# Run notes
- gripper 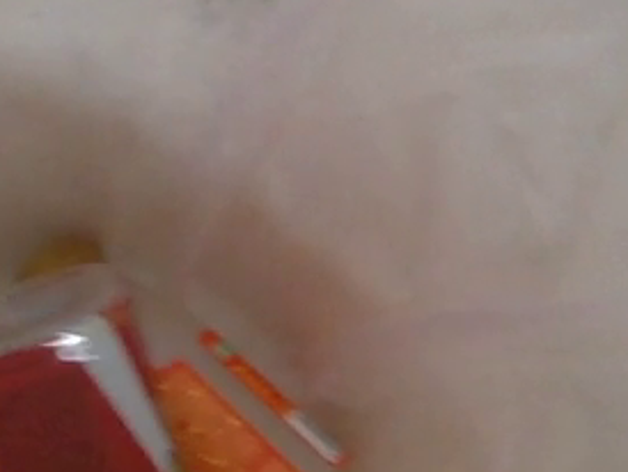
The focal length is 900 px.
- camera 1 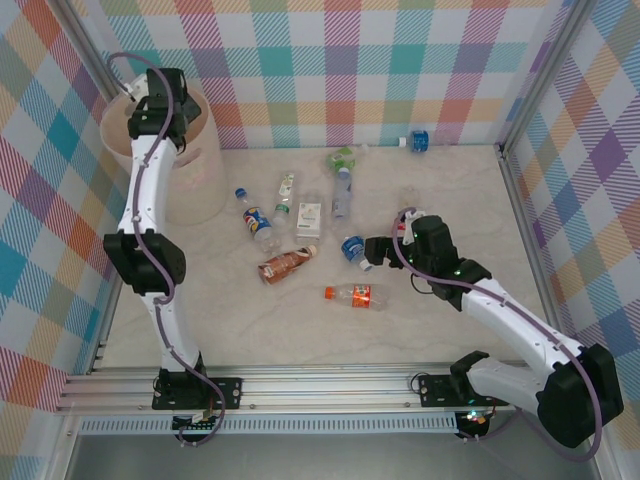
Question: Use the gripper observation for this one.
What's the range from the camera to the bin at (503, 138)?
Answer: 9 inches

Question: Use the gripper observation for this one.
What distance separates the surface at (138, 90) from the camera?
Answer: 12 inches

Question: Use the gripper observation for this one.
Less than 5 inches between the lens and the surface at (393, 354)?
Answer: no

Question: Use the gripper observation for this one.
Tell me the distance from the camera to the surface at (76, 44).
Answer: 11 inches

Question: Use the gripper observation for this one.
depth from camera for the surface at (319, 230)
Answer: 12 inches

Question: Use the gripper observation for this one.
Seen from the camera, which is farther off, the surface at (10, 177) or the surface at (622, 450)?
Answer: the surface at (10, 177)

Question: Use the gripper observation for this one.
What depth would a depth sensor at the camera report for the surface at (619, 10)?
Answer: 8 inches

